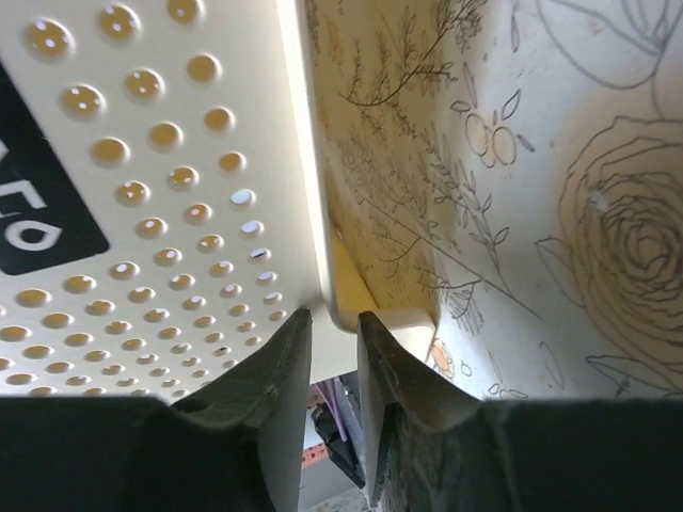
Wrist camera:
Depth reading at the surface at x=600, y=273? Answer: The depth is 80 millimetres.
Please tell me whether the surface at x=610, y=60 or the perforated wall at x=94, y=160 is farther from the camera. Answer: It would be the perforated wall at x=94, y=160.
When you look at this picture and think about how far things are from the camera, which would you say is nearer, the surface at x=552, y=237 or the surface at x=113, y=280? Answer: The surface at x=552, y=237 sits closer.
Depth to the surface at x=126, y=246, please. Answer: Close to 120 millimetres.
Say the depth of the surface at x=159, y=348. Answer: Somewhere near 154 millimetres.
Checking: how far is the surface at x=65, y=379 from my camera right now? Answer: 148 millimetres from the camera.
